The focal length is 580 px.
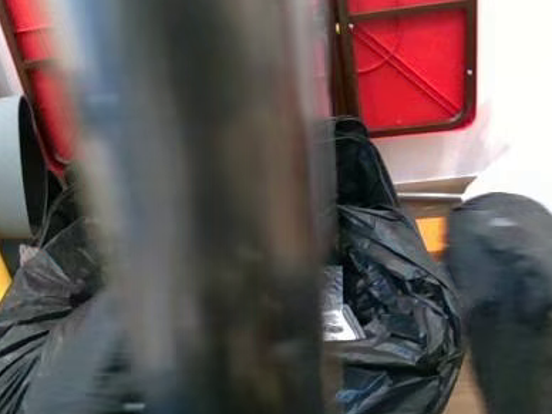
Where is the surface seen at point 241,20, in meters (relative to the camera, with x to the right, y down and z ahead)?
(-0.004, -0.022, 0.070)

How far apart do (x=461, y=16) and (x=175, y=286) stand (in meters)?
1.029

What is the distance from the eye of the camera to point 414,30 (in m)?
1.002

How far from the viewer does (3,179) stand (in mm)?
981

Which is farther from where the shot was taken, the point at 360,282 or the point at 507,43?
the point at 507,43

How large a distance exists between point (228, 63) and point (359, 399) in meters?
0.524

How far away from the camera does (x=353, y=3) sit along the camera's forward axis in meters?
0.992

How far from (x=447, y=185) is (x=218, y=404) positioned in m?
1.160

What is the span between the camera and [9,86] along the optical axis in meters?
1.162

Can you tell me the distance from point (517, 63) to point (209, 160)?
1116mm

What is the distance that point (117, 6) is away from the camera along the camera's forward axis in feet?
0.216

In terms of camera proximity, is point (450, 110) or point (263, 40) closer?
point (263, 40)

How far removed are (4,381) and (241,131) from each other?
1.946 feet

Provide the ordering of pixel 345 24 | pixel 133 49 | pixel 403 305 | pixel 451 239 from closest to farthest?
pixel 133 49 < pixel 451 239 < pixel 403 305 < pixel 345 24

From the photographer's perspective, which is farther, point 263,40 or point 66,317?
point 66,317

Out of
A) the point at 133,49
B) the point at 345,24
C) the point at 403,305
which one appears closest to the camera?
the point at 133,49

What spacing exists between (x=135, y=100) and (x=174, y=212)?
1.4 cm

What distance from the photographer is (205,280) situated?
0.198 feet

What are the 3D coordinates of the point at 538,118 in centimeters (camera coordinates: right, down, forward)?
(45.5, -15.2, 101.2)

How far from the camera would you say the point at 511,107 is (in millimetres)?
1093

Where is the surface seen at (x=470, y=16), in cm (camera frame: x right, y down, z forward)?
(32.6, -32.0, 98.2)

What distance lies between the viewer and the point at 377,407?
21.37 inches

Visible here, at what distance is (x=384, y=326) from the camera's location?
0.619 m
